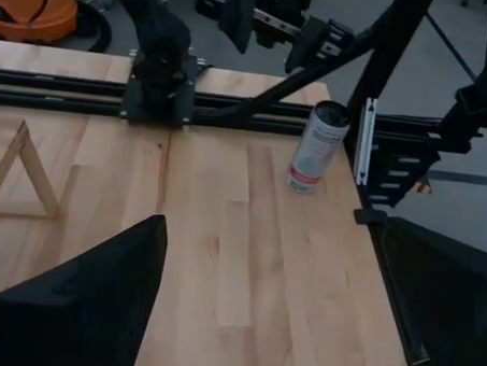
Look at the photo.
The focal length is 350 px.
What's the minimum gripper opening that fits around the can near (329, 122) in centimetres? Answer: 5.4
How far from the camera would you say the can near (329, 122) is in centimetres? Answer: 47.8
